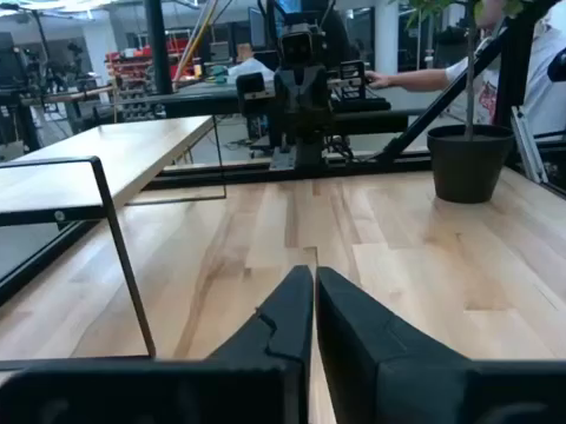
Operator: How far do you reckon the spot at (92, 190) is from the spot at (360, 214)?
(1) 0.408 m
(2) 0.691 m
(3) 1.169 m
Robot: 1
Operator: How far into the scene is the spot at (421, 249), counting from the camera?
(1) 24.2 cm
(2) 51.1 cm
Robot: 2
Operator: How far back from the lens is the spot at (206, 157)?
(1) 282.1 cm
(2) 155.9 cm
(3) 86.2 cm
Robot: 3
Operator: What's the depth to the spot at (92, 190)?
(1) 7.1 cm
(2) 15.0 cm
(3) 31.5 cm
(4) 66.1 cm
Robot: 3
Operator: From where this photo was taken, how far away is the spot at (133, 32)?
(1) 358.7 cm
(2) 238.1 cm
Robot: 1
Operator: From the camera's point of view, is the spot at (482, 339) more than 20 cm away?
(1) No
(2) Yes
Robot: 2
